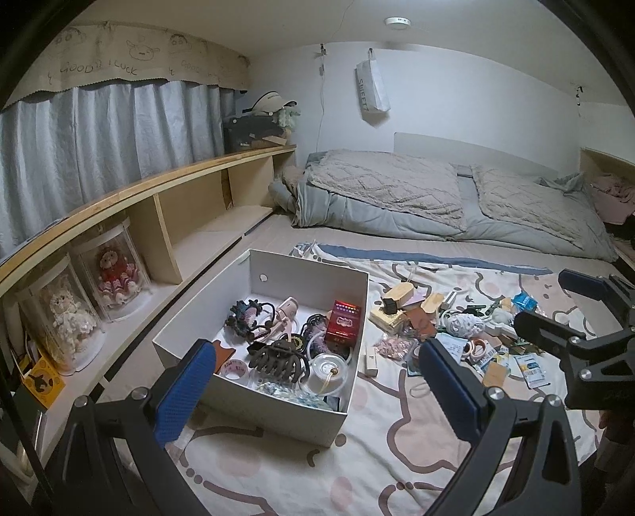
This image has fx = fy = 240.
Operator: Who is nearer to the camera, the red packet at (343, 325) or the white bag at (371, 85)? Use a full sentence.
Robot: Of the red packet at (343, 325) and the white bag at (371, 85), the shallower in depth is the red packet.
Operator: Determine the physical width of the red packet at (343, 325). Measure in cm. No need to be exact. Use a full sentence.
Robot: The breadth of the red packet at (343, 325) is about 6 centimeters.
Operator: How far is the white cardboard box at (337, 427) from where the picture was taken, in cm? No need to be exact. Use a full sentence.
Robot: Looking through the camera, the white cardboard box at (337, 427) is about 23 centimeters away.
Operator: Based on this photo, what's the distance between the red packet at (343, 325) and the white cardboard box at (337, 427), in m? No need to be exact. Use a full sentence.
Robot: The 3D distance between the red packet at (343, 325) and the white cardboard box at (337, 427) comes to 0.22 meters.
